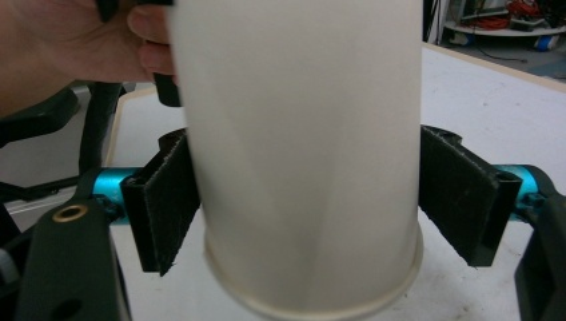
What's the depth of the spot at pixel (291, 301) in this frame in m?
Depth: 0.089 meters.

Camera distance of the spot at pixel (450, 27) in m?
It's about 2.487 meters away.

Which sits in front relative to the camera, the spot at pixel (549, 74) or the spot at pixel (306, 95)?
The spot at pixel (306, 95) is closer.

